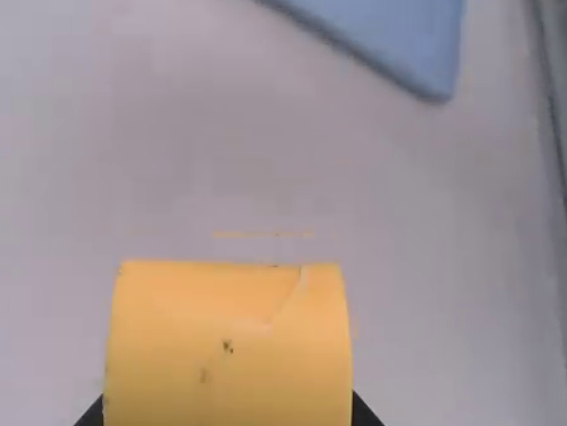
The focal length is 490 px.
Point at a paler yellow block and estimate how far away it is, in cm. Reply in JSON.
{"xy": [228, 387], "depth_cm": 6.1}
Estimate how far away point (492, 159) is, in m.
0.459
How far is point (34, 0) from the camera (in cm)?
34.8
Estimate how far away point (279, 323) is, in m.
0.062
